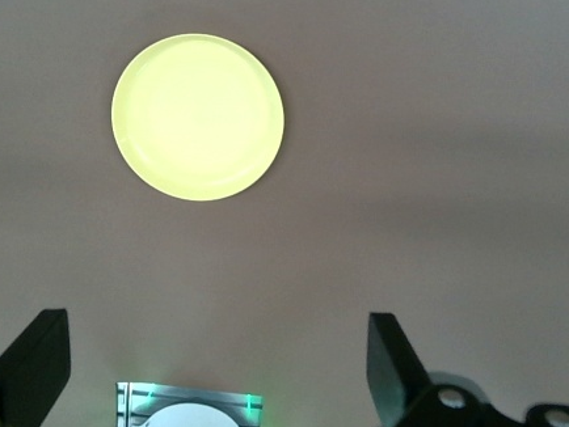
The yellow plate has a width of 18.6 centimetres.
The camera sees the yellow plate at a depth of 55.6 centimetres.
